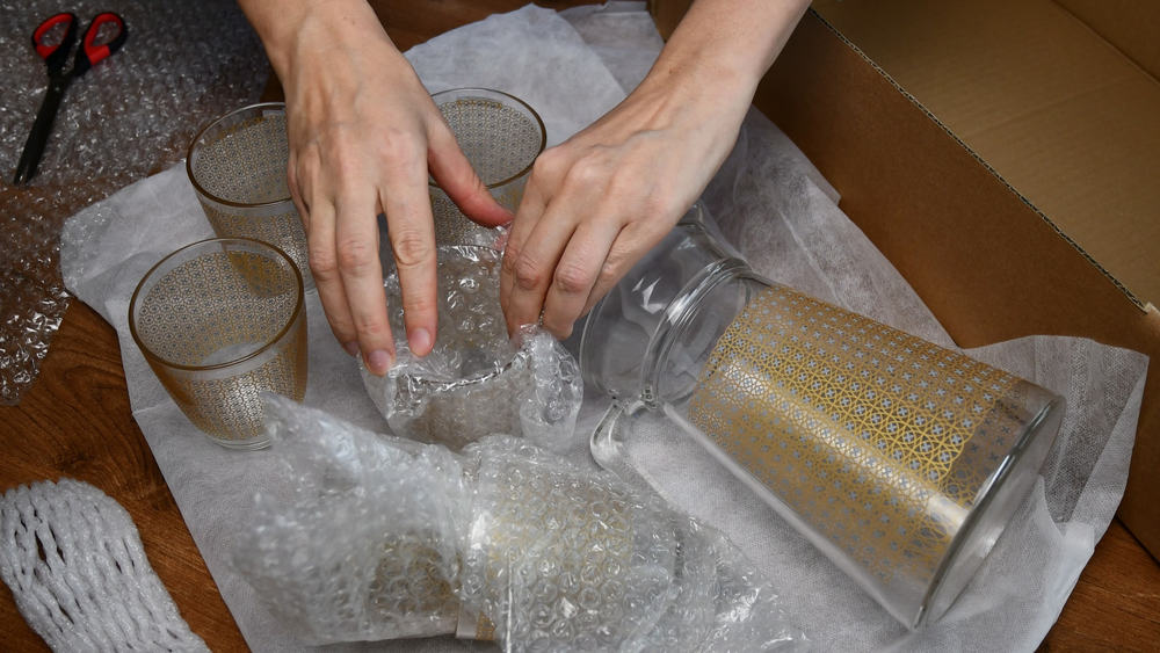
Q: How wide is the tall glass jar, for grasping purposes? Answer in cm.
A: 10.7
